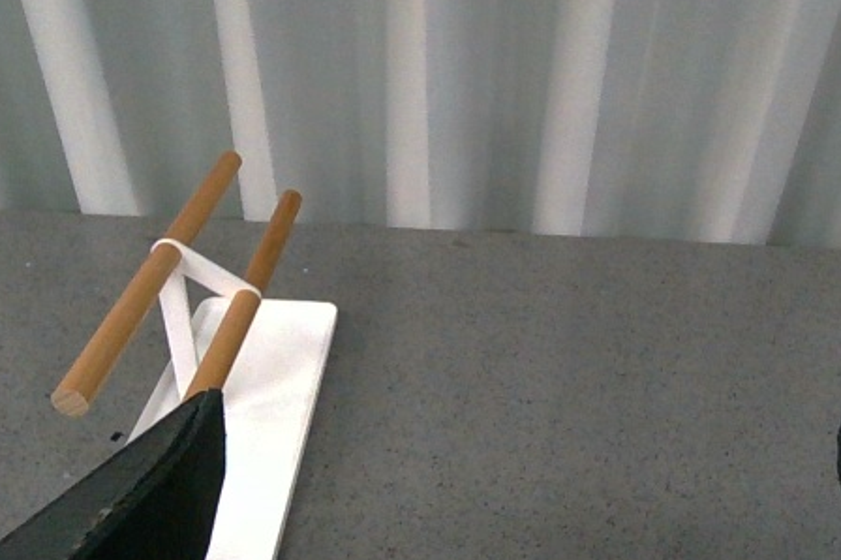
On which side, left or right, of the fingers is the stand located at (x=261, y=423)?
left
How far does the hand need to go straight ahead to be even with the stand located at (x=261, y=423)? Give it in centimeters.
28.1 cm
